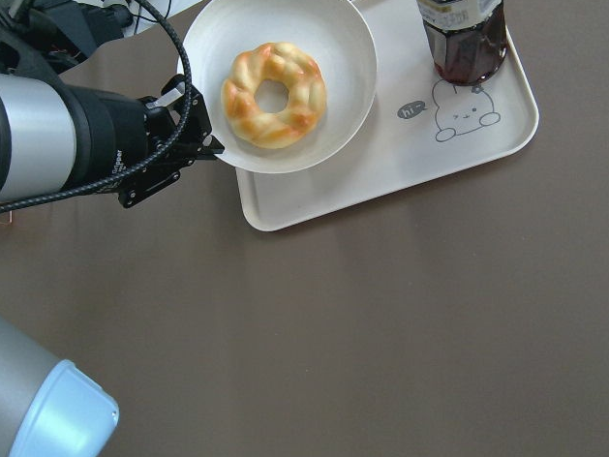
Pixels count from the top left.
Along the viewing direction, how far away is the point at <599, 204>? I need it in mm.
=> Roughly 371 millimeters.
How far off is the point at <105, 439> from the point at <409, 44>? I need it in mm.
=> They're about 436 millimeters apart.
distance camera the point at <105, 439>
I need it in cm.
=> It's 27.5 centimeters away.
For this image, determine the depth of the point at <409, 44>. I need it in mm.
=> It's roughly 461 millimeters from the lens.
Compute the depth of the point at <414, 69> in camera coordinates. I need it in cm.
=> Around 45.5 centimeters.
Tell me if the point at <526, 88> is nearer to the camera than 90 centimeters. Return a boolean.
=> true
